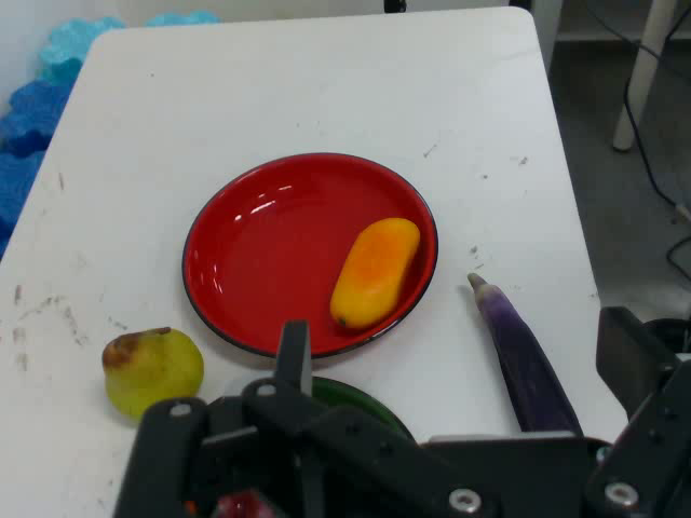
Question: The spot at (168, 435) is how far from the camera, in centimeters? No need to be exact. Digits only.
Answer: 12

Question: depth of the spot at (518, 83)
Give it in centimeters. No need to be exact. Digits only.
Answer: 79

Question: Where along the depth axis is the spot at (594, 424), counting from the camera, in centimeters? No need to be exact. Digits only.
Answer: 53

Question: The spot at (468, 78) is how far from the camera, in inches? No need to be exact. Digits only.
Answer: 32

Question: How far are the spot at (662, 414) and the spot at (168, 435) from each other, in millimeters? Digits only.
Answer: 86

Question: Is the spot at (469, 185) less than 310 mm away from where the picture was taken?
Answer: No

